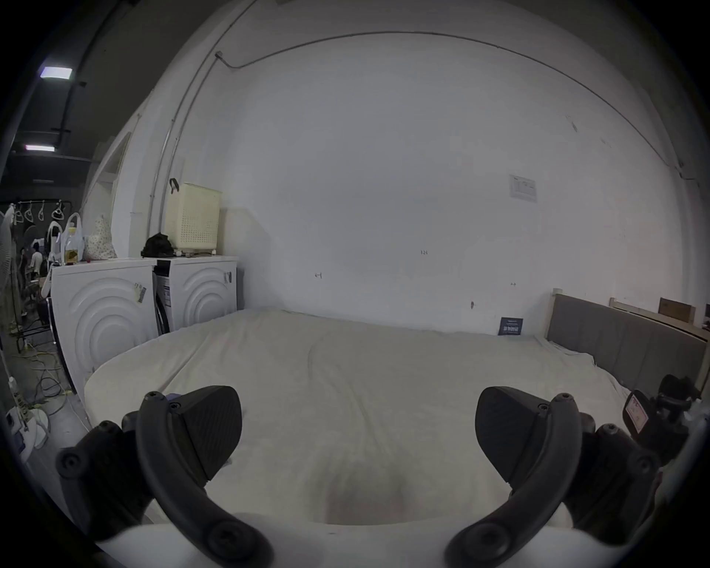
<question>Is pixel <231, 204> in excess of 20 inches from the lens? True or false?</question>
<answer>True</answer>
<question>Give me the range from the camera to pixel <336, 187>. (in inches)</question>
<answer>35.1 inches</answer>
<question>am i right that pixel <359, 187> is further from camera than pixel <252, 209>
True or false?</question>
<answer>False</answer>
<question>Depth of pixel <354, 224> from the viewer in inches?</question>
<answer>35.4 inches</answer>
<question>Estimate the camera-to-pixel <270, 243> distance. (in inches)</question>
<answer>39.8 inches</answer>
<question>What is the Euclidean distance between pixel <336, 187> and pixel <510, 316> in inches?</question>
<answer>39.4 inches</answer>
